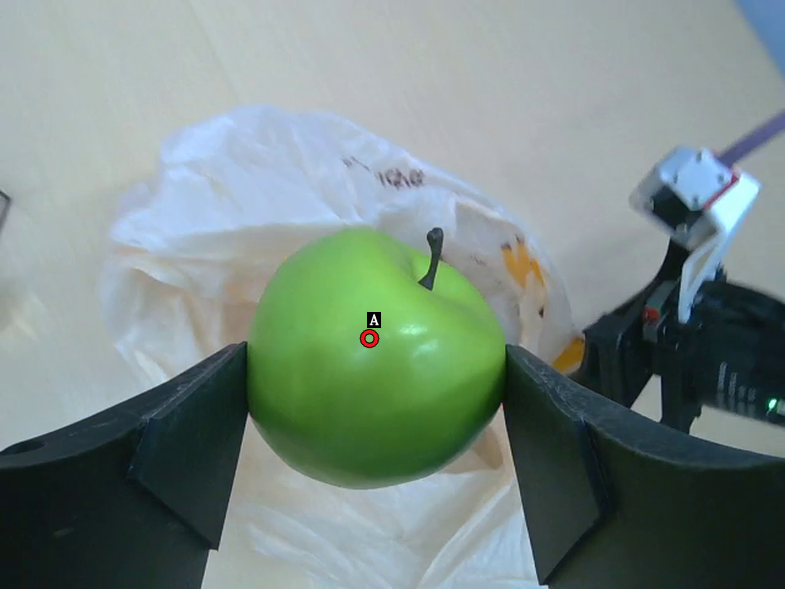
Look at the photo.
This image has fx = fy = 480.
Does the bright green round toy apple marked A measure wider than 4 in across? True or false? False.
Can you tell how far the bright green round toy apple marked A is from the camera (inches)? ~4.5 in.
